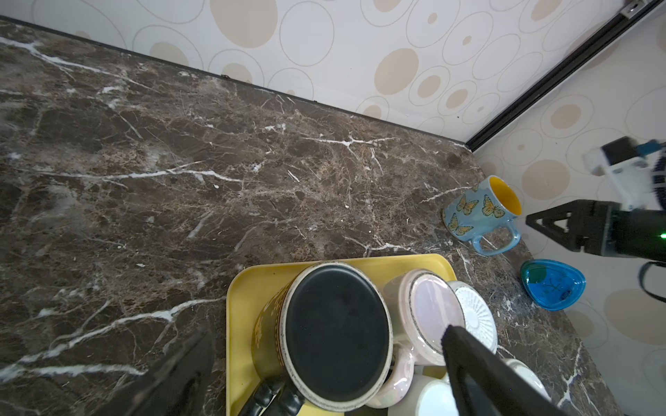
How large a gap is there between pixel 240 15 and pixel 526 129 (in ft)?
2.625

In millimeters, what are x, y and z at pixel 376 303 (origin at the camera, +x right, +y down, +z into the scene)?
(42, 80, 210)

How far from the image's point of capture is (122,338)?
21.3 cm

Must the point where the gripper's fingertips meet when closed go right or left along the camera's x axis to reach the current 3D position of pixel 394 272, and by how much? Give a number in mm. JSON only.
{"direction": "right", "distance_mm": 105}

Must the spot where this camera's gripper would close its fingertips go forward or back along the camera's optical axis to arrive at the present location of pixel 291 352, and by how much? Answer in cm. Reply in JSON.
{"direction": "forward", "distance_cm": 6.9}

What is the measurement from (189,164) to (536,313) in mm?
711

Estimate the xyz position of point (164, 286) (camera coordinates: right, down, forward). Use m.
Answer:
(-0.174, 0.077, 0.244)

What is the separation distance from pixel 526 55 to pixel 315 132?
56.4 cm

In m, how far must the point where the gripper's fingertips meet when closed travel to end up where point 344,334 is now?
0.104

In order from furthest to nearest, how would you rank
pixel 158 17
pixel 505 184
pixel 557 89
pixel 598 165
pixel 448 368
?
pixel 557 89 → pixel 505 184 → pixel 158 17 → pixel 598 165 → pixel 448 368

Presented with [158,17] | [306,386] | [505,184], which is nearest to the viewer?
[306,386]

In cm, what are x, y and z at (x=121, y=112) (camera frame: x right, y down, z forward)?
(-28.0, -12.0, 31.3)

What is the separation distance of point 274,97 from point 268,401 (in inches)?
17.70

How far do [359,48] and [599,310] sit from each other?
31.19 inches

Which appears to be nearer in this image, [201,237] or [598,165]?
[201,237]

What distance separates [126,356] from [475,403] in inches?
10.73

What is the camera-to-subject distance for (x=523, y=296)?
507mm

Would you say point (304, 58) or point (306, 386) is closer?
point (306, 386)

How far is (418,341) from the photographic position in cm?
20.9

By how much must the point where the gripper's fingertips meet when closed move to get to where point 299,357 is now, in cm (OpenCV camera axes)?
(-2.1, 4.7, 7.1)

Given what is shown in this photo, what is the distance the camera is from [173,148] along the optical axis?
321 millimetres

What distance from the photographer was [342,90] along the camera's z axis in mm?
548

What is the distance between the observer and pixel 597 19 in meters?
0.528

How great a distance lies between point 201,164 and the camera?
1.074ft

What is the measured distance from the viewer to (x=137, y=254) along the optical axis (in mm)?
247

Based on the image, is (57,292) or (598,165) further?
(598,165)

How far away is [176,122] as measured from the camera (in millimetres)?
340
